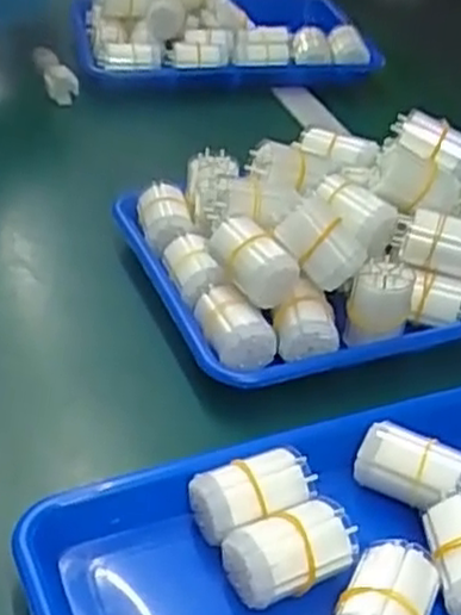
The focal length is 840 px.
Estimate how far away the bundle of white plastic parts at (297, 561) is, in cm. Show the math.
Edges: (227, 578), (356, 527)
Real size ≈ 7.0 cm
Size in pixels = √((356 − 227)² + (578 − 527)²) = 139 px
Distance = focal length × real size / size in pixels = 840 × 7.0 / 139 = 42.3 cm
